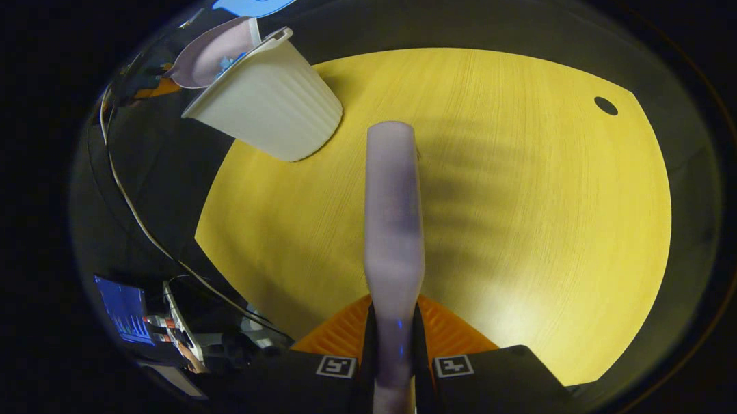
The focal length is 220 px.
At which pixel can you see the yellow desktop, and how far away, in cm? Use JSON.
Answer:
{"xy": [532, 224], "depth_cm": 18.7}

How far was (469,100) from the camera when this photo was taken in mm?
260

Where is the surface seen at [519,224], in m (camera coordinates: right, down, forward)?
(0.163, 0.020, 0.194)

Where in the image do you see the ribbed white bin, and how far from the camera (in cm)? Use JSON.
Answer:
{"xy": [264, 111], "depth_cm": 23.4}

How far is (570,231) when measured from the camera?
16.2 cm

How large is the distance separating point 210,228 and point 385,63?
23.26 inches

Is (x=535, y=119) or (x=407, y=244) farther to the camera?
(x=535, y=119)

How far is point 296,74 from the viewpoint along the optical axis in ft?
0.739

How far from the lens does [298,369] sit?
0.057 meters

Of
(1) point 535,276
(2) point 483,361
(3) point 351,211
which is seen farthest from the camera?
(3) point 351,211

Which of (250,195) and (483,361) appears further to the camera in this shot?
(250,195)

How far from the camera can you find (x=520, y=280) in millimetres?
177

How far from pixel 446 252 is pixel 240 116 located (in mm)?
314

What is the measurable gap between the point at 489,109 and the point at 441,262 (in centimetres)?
24.5

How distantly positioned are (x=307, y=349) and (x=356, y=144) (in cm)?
29.6

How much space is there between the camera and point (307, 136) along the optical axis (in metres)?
0.305

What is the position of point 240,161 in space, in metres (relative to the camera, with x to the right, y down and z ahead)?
(-0.318, -0.128, 0.461)

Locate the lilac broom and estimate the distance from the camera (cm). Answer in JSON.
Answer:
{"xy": [394, 210], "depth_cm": 11.1}

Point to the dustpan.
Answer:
(214, 50)

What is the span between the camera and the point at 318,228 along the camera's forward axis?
296mm

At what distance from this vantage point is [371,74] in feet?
1.181
